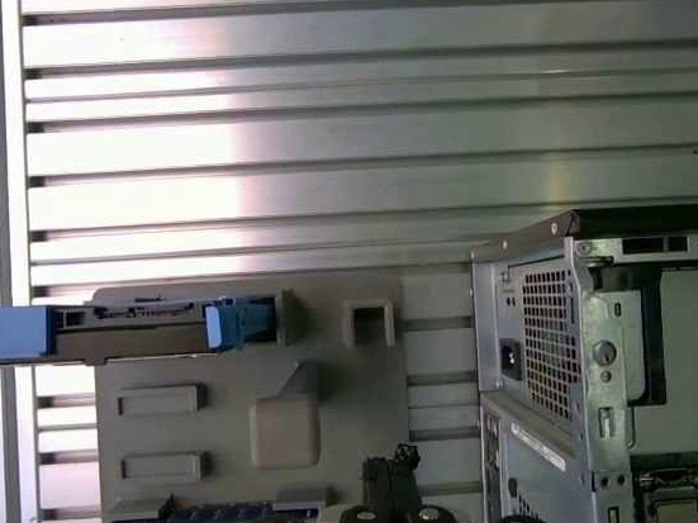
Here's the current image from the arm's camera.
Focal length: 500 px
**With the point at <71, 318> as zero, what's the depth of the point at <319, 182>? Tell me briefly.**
That's about 0.161 metres.

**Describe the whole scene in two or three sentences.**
A metal computer case with its side open stands at the right on a ridged metallic surface. To its left is a grey molded tray with raised shapes and recesses, and a dark part with blue ends sits at the tray's left side. Part of a dark gripper shows at the bottom edge.

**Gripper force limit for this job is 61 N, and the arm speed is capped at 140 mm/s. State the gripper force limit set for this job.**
The gripper force limit is 61 N.

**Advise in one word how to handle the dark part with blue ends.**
Gently

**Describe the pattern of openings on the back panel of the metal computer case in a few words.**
A grid of small holes

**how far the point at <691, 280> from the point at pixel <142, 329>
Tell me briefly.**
Close to 0.228 metres.

